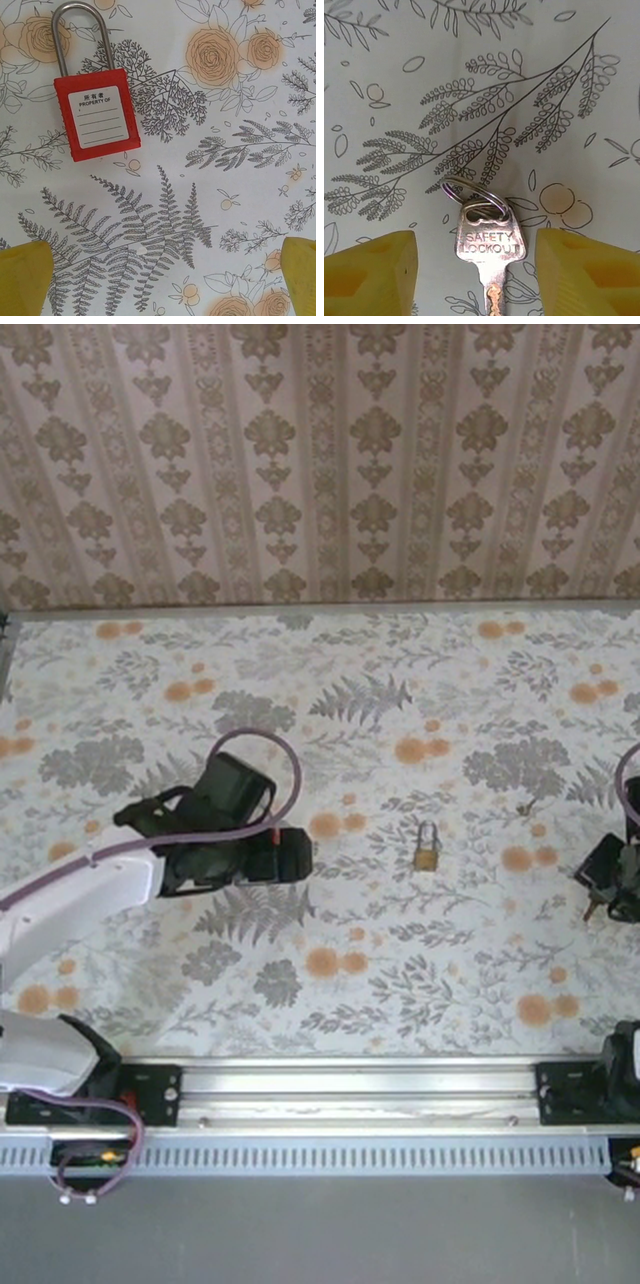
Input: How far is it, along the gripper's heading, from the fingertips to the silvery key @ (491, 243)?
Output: 1.1 centimeters.
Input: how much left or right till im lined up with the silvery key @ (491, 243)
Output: Right 0.5 centimeters.
